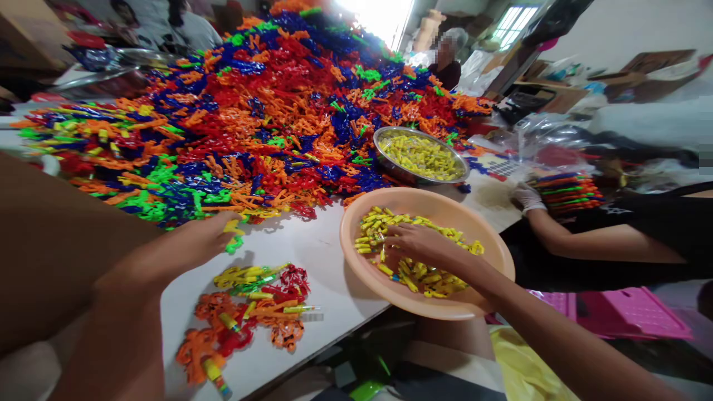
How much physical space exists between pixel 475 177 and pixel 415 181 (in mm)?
389

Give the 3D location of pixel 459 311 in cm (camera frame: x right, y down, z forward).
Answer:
(16.7, 22.4, 26.7)

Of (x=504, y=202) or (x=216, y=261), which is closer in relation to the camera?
(x=216, y=261)

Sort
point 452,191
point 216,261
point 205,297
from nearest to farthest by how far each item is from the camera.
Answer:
1. point 205,297
2. point 216,261
3. point 452,191

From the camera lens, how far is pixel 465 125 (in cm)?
106.8

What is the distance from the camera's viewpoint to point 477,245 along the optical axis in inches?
15.92

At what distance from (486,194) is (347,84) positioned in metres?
0.819

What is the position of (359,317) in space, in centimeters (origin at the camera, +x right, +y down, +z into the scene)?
(1.6, 29.2, 33.1)

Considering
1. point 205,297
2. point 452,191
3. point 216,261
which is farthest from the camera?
point 452,191

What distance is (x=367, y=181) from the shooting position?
55.0cm

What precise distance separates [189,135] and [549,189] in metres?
1.165

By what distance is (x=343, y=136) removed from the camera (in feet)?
2.182

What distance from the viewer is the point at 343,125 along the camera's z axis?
663 mm

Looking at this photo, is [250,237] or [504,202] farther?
[504,202]

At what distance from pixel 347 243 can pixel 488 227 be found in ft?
1.140

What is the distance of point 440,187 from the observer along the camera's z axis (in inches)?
26.52

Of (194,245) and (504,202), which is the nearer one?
(194,245)

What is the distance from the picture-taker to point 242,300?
0.327 m

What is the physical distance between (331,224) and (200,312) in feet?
1.077

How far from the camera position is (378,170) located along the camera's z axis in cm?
62.1

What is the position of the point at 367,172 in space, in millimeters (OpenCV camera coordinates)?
(55, -127, 592)

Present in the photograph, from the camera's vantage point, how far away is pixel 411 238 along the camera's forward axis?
331 millimetres

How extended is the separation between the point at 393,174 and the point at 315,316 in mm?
541
